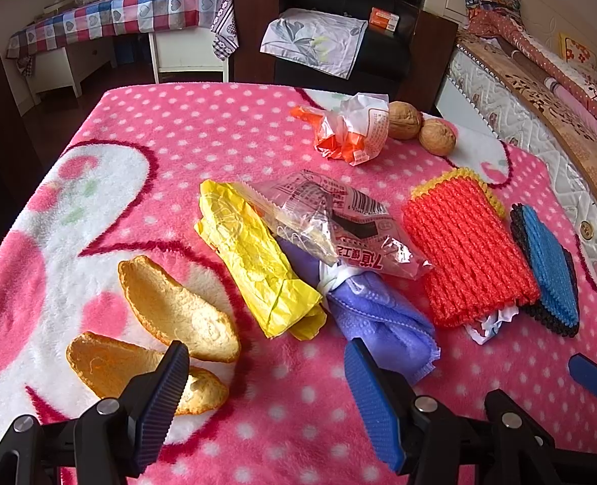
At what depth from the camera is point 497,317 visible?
14.4 cm

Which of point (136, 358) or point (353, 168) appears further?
point (353, 168)

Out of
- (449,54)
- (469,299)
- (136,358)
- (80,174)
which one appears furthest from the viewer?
(449,54)

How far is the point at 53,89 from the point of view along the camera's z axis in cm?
120.7

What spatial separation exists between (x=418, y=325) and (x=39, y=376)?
7.48 inches

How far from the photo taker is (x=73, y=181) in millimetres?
186

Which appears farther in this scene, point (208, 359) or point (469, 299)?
point (469, 299)

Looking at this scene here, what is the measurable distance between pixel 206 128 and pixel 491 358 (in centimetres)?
26.7

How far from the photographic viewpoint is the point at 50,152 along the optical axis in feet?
3.201

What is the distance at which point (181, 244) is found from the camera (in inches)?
6.62

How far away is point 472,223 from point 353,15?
160.2cm

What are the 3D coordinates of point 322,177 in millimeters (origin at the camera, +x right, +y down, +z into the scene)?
(13, -34, 162)

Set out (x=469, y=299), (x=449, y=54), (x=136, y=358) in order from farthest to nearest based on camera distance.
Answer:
(x=449, y=54) > (x=469, y=299) > (x=136, y=358)

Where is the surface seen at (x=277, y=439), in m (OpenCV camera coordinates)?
(-0.007, 0.084, 0.113)

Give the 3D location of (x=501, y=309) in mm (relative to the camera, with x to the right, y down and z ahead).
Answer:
(110, 33, 138)

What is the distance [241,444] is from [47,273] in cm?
14.8

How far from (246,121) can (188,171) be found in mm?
78

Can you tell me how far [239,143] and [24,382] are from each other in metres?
0.219

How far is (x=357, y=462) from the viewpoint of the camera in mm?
110

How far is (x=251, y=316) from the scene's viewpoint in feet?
0.486

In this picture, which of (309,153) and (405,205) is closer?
(405,205)

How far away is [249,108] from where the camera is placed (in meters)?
0.260

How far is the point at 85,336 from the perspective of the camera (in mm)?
103
